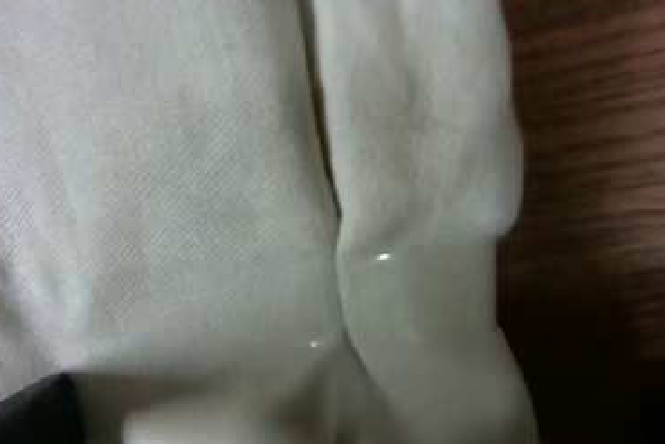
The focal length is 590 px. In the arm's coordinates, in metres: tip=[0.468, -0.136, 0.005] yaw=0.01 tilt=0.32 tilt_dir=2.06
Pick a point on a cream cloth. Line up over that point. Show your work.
Cream cloth: pixel (161, 152)
Spot straight below the gripper: (382, 381)
Gap right in the image ≈ -0.041 m
Gap up in the image ≈ 0.039 m
Image right, in the arm's axes = (cos(yaw), sin(yaw)) = (cos(0.01), sin(0.01)) = (1.000, 0.010)
Image up, in the arm's axes = (-sin(yaw), cos(yaw)) = (-0.010, 1.000)
Move = gap right × image right + gap up × image up = -0.041 × (1.000, 0.010) + 0.039 × (-0.010, 1.000) = (-0.041, 0.039) m
New position = tip + move = (0.468, -0.136) + (-0.041, 0.039) = (0.427, -0.097) m
Distance to move = √((-0.041)² + 0.039²) = 0.057 m
Lined up to begin with (within 0.02 m)? 0.057 ≥ 0.02, so no
